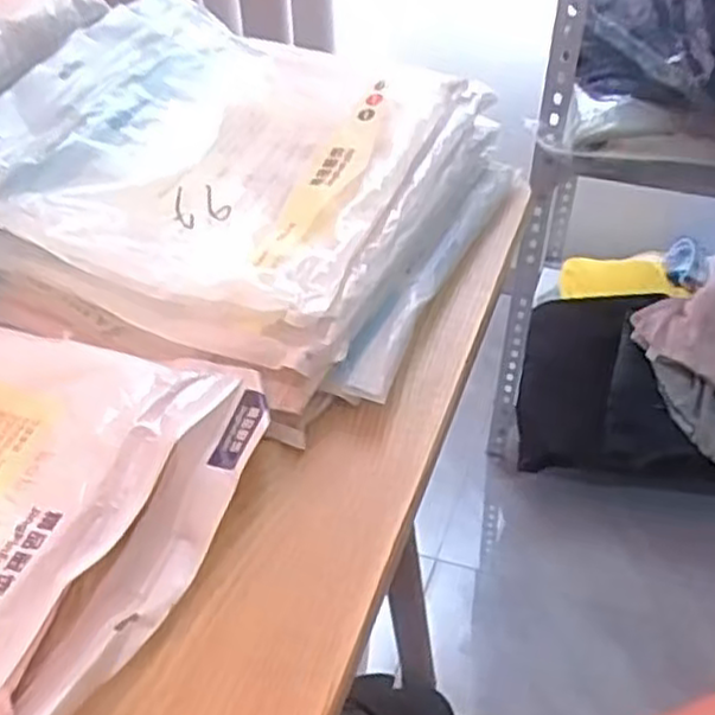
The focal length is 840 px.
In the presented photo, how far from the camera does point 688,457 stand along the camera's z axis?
121.3cm

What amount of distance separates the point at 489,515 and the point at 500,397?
19.0 cm

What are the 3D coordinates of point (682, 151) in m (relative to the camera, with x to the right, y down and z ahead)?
(0.350, -0.222, 0.910)

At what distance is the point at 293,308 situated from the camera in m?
0.468

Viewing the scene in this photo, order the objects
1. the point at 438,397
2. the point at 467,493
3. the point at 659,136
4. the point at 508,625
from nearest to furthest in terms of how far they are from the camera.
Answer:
1. the point at 438,397
2. the point at 659,136
3. the point at 508,625
4. the point at 467,493

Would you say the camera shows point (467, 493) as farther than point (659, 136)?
Yes

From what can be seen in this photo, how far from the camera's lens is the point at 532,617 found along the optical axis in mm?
1212

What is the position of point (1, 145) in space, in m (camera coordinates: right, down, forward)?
(-0.223, -0.133, 0.543)

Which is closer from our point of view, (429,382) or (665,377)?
(429,382)

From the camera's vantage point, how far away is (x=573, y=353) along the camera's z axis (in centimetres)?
129.1

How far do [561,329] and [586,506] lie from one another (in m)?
0.291

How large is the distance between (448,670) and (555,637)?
167mm

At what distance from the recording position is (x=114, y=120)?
59.2 cm

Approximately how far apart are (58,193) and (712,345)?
100.5 centimetres

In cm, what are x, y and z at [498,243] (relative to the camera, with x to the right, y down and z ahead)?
(10.2, -8.2, 60.9)

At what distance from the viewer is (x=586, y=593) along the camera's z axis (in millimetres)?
1241

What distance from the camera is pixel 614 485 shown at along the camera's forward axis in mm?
1350

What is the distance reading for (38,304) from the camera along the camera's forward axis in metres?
0.523

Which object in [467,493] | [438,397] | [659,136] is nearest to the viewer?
[438,397]

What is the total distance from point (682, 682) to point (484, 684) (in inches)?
10.90

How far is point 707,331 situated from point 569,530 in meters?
0.369

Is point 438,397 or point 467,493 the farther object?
point 467,493

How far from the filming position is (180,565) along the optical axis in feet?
1.311
